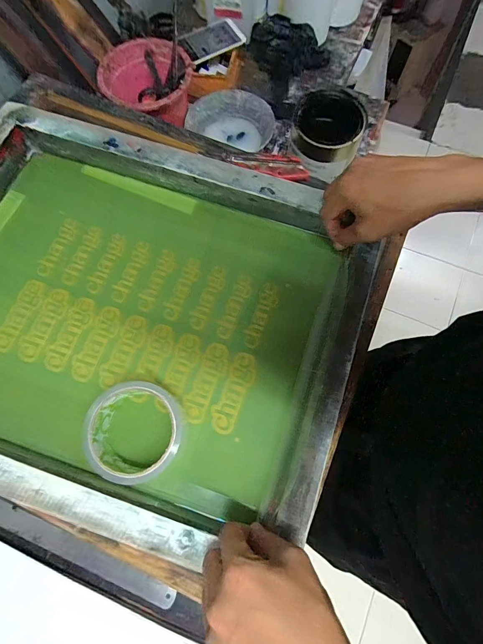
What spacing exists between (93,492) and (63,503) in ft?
0.090

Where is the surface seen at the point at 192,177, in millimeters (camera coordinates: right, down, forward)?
(-60, -177, 410)

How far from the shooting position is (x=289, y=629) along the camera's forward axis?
210 mm

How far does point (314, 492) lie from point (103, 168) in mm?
463

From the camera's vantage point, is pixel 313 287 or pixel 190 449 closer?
pixel 190 449

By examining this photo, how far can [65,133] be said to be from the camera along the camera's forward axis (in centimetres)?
41.9

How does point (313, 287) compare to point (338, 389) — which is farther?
point (313, 287)

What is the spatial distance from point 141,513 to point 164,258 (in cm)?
27.8

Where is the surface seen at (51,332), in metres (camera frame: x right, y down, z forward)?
(-0.221, 0.012, 0.389)

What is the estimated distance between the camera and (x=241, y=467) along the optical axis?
1.158 ft

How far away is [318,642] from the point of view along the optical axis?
0.675ft

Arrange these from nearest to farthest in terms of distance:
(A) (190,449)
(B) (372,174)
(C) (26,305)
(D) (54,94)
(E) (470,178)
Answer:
1. (E) (470,178)
2. (B) (372,174)
3. (A) (190,449)
4. (C) (26,305)
5. (D) (54,94)

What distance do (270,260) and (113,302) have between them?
0.199 meters

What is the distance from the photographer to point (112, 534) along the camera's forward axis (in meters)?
0.298

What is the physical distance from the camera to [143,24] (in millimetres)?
592

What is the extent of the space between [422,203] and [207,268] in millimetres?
238

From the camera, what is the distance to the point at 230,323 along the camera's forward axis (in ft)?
1.299

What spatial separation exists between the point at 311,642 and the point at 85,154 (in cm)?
53.5

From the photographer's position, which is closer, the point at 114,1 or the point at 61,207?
the point at 61,207

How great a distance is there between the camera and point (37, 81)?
1.631ft

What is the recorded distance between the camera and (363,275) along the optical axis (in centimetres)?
37.5

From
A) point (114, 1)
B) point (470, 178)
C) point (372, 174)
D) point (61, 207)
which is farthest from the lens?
point (114, 1)

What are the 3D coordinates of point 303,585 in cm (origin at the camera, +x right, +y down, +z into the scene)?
(4.2, 18.0, 22.8)
